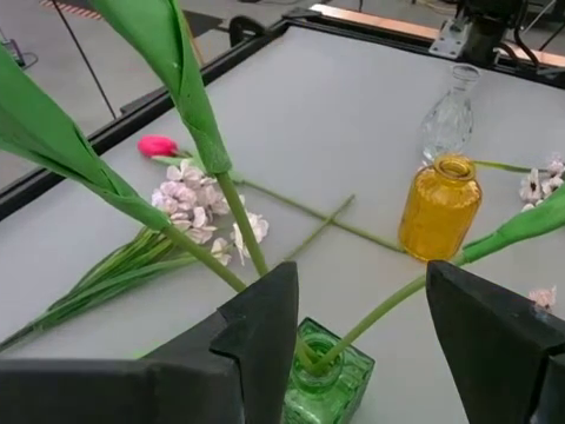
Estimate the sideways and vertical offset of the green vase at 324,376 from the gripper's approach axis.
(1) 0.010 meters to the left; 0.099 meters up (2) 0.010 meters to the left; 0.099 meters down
2
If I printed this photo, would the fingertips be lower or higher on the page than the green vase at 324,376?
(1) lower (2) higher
2
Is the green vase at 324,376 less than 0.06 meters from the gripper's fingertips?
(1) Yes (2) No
2
